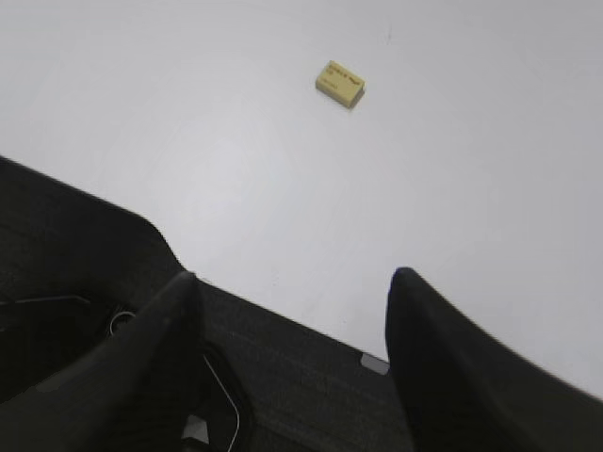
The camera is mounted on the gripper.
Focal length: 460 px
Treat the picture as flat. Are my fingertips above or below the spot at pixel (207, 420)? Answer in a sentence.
The fingertips appear above the spot at pixel (207, 420) in the picture.
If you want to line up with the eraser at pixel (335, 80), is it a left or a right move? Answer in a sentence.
Relative to the gripper, the eraser at pixel (335, 80) is on the right.
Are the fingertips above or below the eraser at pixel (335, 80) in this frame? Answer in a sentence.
In the frame, the fingertips are below the eraser at pixel (335, 80).
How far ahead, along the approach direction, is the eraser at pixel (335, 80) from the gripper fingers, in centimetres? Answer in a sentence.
Only counting the approach direction, the eraser at pixel (335, 80) is forward of the fingertip plane by 25.6 centimetres.
